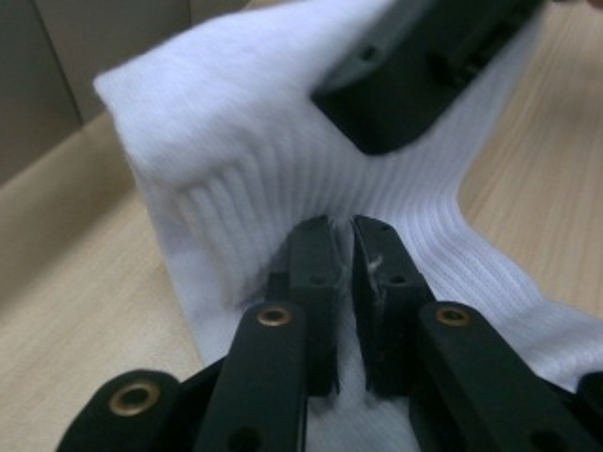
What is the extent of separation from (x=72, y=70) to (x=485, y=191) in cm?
14.3

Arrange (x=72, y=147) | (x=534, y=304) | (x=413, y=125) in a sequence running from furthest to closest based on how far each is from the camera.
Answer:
(x=72, y=147), (x=534, y=304), (x=413, y=125)

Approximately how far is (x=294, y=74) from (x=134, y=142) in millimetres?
29

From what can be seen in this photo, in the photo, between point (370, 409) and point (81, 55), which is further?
point (81, 55)

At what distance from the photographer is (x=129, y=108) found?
71 mm

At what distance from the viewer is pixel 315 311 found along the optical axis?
0.072 meters

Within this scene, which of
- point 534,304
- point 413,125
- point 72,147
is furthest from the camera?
point 72,147

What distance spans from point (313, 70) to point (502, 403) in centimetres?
5.6

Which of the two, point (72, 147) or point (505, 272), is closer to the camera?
point (505, 272)

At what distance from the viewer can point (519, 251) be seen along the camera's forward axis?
0.136 m

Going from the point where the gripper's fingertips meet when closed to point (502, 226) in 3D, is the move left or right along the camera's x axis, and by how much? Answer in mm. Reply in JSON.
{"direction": "right", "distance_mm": 60}

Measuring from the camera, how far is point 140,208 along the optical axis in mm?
128

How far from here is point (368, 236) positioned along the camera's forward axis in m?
0.087

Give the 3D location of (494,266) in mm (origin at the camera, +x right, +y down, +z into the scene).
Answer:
(54, 11, 113)

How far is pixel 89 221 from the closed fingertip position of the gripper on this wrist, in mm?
75

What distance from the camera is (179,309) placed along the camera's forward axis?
0.366ft

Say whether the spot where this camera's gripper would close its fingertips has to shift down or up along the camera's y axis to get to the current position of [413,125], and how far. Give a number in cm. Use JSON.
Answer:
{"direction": "up", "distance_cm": 2.5}

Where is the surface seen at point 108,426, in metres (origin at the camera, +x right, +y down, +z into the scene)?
(-0.023, 0.024, 0.049)

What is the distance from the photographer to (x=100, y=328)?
0.107m

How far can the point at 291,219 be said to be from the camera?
8.9 centimetres

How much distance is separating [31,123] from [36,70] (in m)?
0.016

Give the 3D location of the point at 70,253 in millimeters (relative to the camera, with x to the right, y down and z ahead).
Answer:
(-66, 8, 117)

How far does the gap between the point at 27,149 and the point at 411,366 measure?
0.410 ft

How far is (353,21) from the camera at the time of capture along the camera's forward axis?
67mm

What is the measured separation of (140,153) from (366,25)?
0.141ft

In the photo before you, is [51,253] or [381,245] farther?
[51,253]

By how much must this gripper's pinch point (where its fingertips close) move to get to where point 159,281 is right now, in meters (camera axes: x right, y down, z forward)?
(-0.050, 0.008, 0.002)
